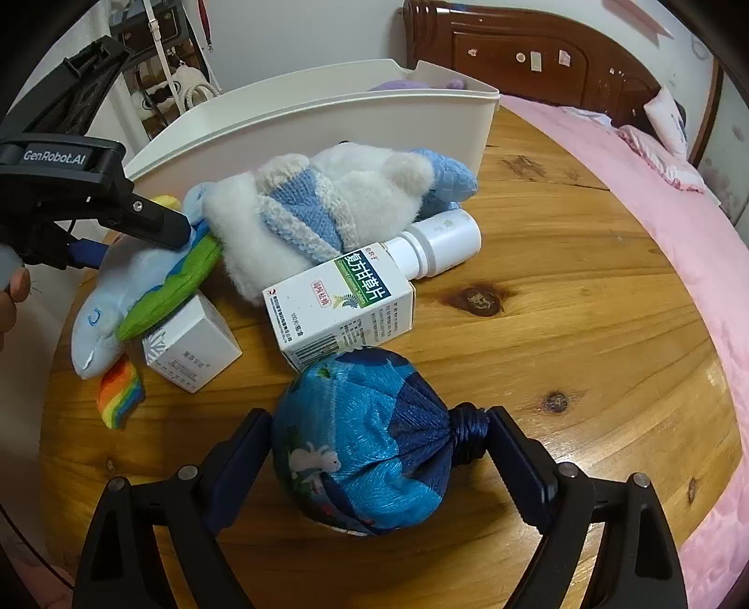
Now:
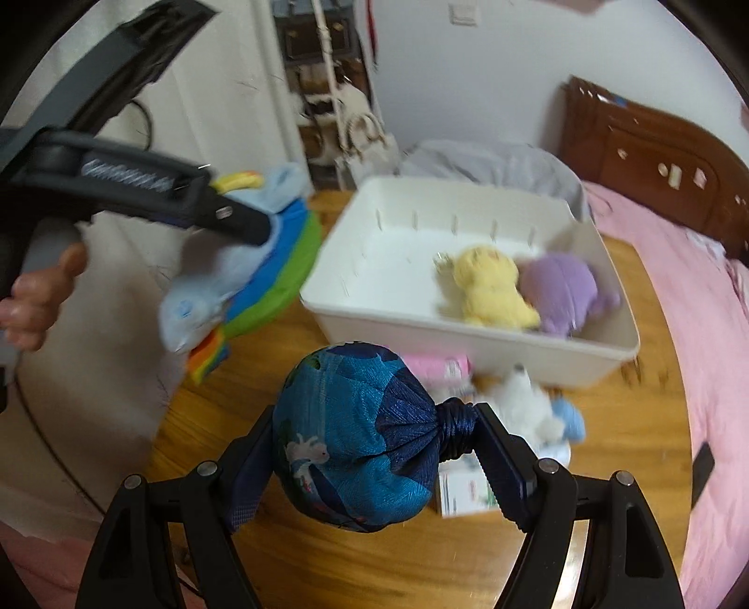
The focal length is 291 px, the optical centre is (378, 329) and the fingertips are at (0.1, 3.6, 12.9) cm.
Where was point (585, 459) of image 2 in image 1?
[509, 248]
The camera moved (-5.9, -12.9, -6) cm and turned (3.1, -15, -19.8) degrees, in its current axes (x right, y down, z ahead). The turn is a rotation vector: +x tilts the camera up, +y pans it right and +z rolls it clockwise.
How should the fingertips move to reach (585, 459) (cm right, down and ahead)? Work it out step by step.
Match in image 1: (509, 248)
Lens distortion: too large to triangulate
Depth by eye ≈ 20.2 cm
Right of the camera ≈ 19.6 cm
Down from the camera ≈ 12.3 cm
From the fingertips = (right, down, depth) - fingertips = (19.6, 12.3, 20.2) - (0.1, 3.6, 12.9) = (19.5, 8.7, 7.3) cm
If I closed now, would that point be between the fingertips? no
